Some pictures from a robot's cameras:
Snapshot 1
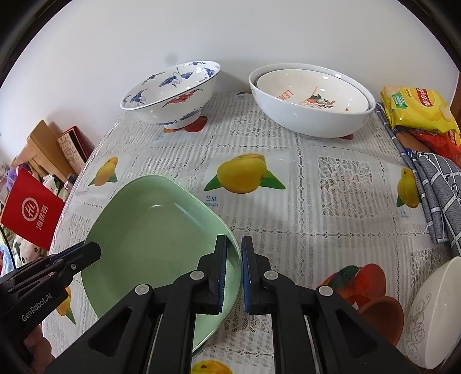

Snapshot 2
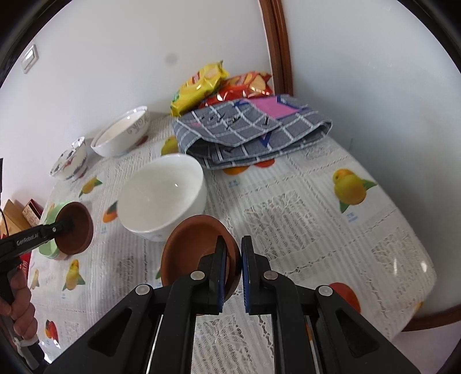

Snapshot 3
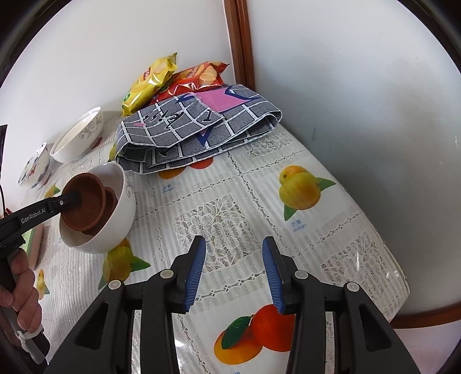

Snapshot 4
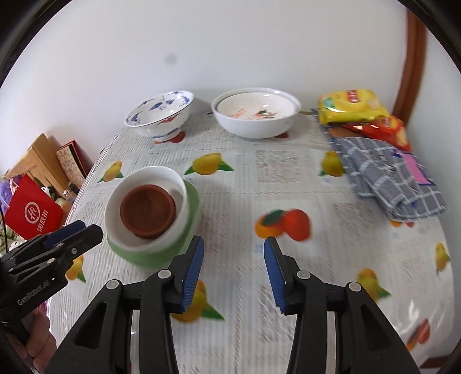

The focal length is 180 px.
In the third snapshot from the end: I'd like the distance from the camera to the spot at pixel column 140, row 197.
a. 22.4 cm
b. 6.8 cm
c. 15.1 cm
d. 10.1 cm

a. 22.4 cm

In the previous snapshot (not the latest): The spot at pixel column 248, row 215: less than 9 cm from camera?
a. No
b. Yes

a. No

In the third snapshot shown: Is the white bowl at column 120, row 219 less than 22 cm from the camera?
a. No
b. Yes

b. Yes

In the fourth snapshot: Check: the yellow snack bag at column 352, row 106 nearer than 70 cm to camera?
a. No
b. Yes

b. Yes

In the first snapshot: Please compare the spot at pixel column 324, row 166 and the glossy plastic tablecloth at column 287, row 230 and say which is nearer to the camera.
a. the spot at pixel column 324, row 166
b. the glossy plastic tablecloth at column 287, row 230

b. the glossy plastic tablecloth at column 287, row 230

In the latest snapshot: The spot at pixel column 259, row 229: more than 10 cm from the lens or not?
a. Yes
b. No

a. Yes

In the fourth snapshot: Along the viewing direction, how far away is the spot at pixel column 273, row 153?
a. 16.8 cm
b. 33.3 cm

b. 33.3 cm

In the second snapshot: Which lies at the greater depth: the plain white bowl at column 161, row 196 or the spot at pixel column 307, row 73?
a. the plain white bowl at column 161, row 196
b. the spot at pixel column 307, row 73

b. the spot at pixel column 307, row 73

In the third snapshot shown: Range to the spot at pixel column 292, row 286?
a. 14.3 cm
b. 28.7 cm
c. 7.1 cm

c. 7.1 cm

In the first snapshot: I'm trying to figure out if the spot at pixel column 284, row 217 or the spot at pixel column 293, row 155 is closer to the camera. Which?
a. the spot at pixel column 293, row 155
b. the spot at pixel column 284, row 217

b. the spot at pixel column 284, row 217

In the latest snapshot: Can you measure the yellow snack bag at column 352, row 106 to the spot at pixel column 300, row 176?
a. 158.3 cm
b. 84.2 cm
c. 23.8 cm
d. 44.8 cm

c. 23.8 cm

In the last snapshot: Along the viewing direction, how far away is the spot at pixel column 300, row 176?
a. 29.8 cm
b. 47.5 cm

a. 29.8 cm

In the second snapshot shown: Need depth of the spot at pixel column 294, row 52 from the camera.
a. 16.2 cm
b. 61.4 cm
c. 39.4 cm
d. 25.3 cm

c. 39.4 cm

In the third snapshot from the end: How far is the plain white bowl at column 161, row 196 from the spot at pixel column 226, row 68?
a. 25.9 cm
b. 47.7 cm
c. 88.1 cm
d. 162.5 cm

b. 47.7 cm

